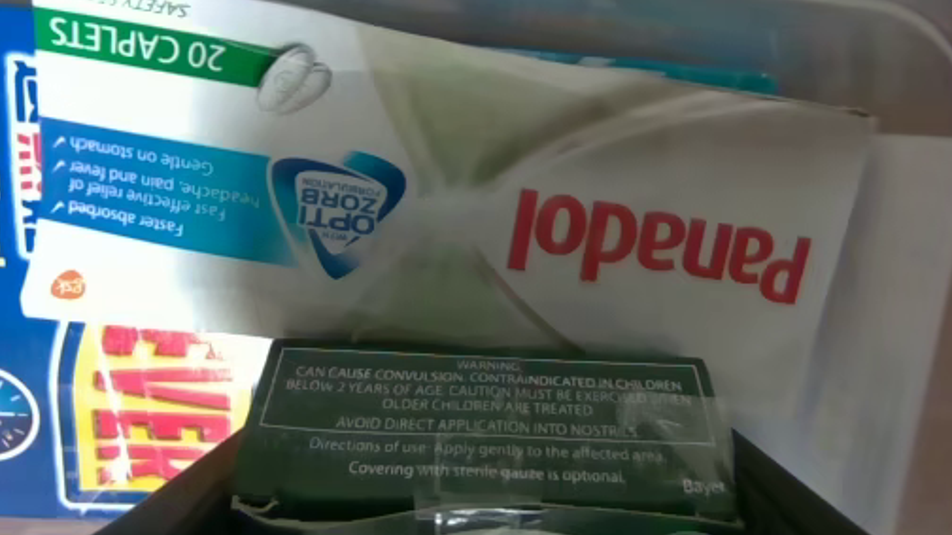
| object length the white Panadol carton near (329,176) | 11 cm |
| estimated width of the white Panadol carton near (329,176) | 4 cm |
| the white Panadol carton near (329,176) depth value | 8 cm |
